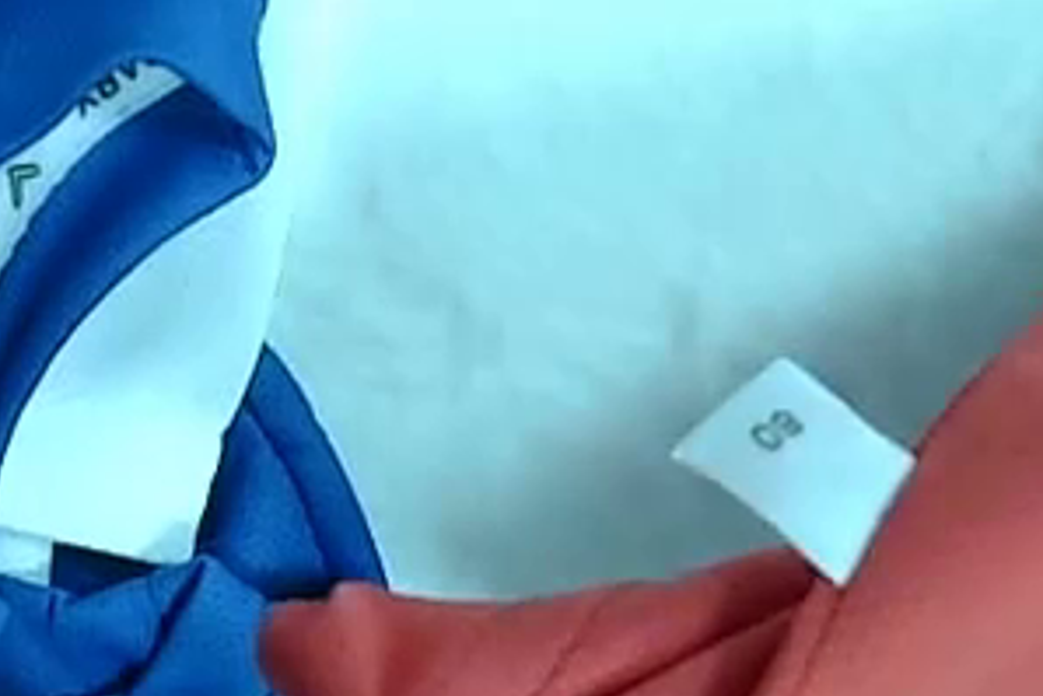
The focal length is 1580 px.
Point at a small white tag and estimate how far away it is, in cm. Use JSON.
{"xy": [827, 473], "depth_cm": 16.4}
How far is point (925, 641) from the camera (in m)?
0.164
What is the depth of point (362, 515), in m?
0.198
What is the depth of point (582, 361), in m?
0.200
